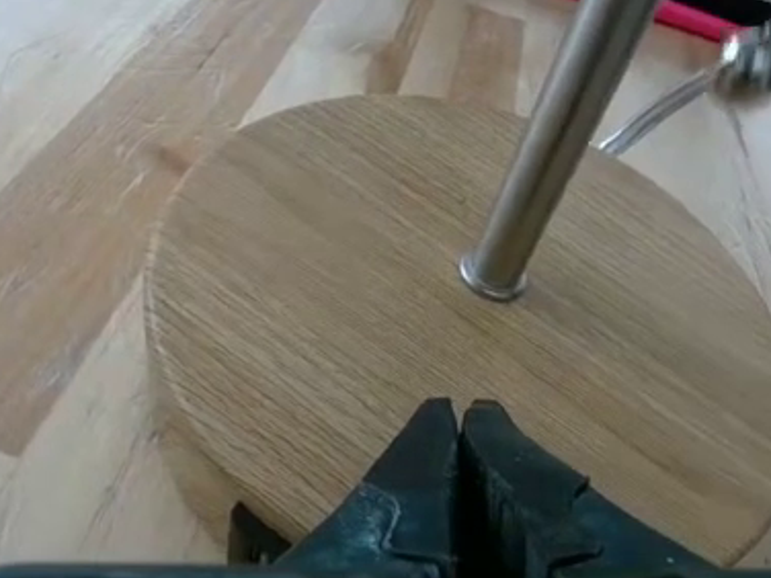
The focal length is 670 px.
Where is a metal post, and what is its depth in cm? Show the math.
Pixel: (603, 60)
Edge pixels: (538, 98), (595, 126)
Span in pixels = √((595 - 538)² + (126 - 98)²) = 64 px
Real span ≈ 1.1 cm
Depth = focal length · real span / span in pixels = 670 · 1.1 / 64 = 11.5 cm
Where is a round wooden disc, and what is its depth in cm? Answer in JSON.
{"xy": [316, 320], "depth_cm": 13.3}
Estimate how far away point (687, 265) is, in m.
0.167
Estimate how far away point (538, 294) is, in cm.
15.0
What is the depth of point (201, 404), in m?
0.116
